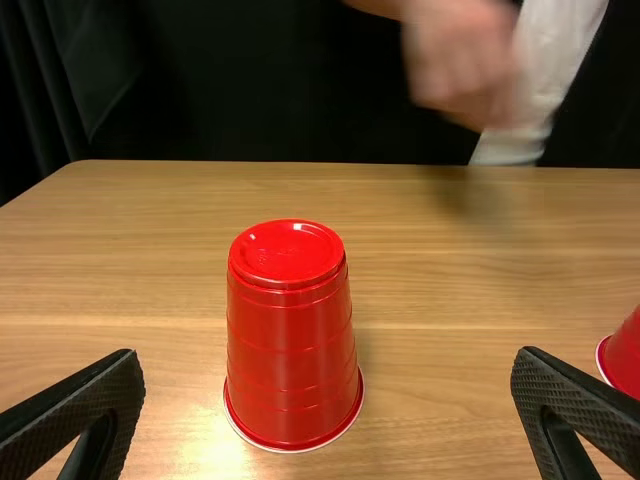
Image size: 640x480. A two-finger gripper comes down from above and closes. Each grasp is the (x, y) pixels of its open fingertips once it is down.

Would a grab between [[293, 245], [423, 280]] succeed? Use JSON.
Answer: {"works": false, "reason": "slips"}

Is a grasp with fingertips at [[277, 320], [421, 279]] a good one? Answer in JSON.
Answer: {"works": false, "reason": "finger_hits_object"}

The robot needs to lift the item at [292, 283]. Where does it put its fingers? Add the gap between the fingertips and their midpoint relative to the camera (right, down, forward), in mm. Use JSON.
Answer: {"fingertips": [[208, 308], [368, 299]], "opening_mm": 86, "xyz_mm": [-18, 36, 211]}

